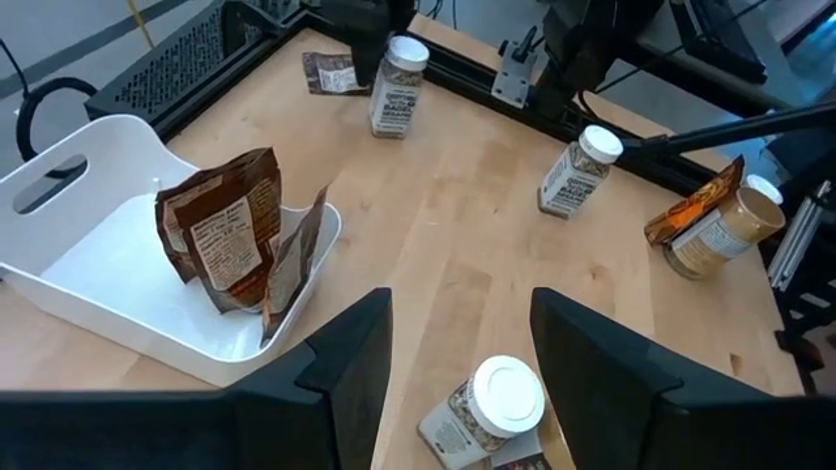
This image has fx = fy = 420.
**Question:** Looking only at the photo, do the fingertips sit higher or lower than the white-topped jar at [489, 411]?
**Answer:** Higher.

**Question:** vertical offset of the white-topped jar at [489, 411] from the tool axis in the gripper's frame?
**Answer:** 114 millimeters down.

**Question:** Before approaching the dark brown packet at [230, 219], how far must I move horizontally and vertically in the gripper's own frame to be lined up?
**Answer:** 130 millimeters to the left, 23 millimeters down.

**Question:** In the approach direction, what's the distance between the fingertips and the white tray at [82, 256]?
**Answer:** 199 millimeters.

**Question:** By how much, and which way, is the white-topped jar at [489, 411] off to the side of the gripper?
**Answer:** 27 millimeters to the right.

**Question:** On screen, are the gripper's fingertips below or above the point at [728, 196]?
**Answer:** Below.

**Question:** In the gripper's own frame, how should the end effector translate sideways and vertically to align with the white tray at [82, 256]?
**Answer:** 270 millimeters to the left, 66 millimeters down.

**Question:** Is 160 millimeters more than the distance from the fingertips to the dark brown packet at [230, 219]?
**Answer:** Nope.

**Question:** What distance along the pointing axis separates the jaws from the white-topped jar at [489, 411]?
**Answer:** 91 millimeters.

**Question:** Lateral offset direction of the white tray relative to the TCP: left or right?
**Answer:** Left.

